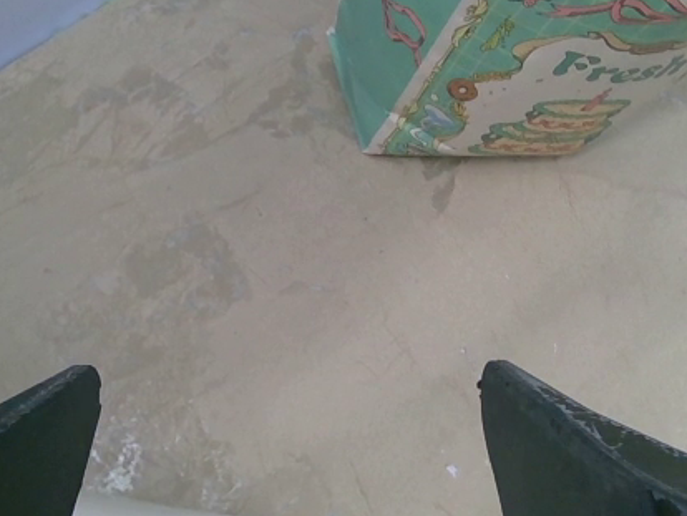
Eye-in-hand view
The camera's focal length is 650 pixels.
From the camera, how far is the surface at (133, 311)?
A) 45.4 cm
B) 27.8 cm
A)
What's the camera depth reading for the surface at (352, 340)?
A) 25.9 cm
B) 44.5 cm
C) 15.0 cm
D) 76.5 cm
B)
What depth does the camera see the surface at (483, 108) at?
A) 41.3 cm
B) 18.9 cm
A)
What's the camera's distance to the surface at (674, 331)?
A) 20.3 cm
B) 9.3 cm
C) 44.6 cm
C)
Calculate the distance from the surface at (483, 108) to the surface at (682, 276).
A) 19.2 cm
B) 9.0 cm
A)
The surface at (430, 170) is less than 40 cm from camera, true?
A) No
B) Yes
A)
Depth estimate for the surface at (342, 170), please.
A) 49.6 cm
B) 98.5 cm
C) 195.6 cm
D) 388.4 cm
A)
